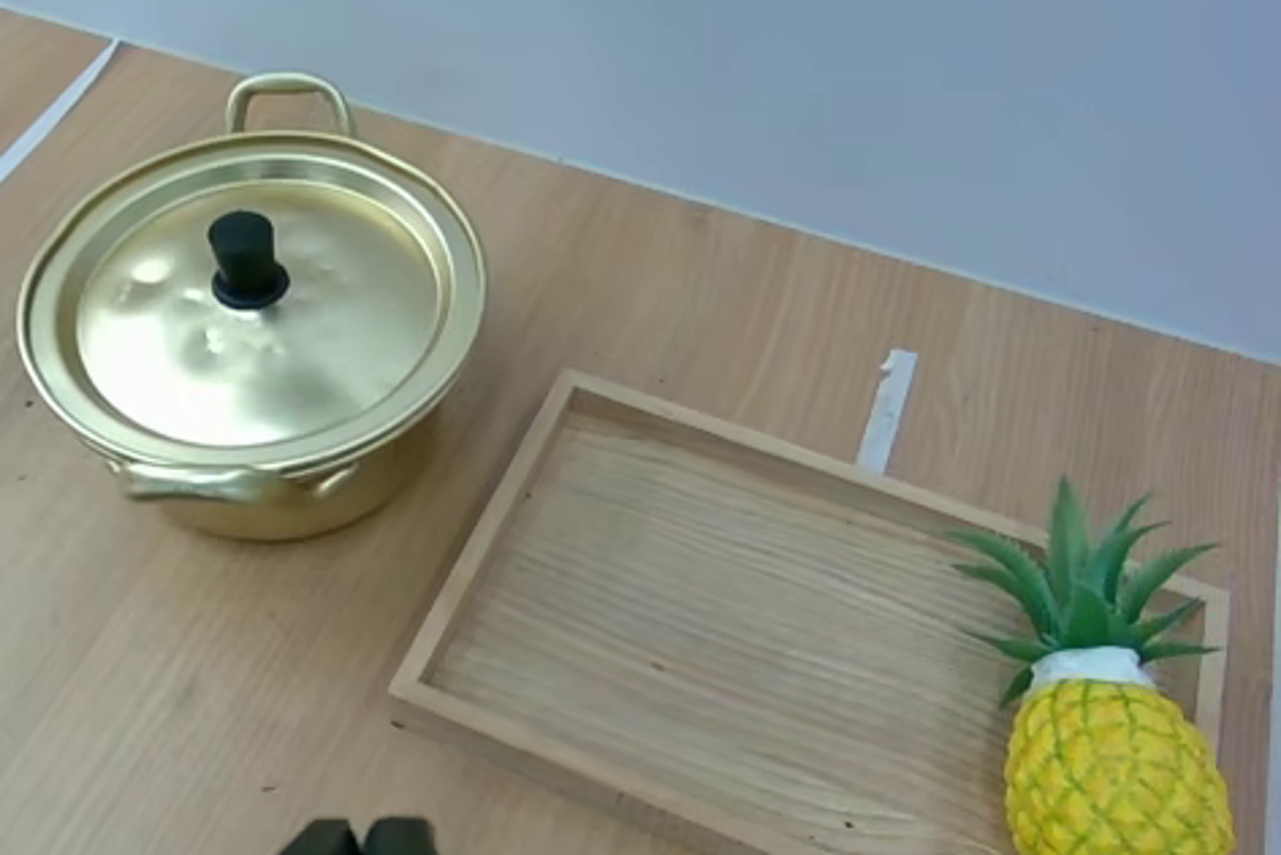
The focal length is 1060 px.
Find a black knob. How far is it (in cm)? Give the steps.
Location: (248, 256)
Opposite edges: (229, 213), (258, 309)
Span in the image = √((258 - 229)² + (309 - 213)²) = 100 px
True span ≈ 3.4 cm
Distance from the camera = focal length × true span / span in the image = 1060 × 3.4 / 100 = 36.0 cm
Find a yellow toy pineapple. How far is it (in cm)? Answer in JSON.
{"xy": [1111, 774], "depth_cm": 30.0}
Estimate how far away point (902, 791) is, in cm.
35.5
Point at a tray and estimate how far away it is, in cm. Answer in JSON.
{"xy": [750, 622], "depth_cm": 38.7}
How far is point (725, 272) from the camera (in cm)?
49.1
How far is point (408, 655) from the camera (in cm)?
36.3
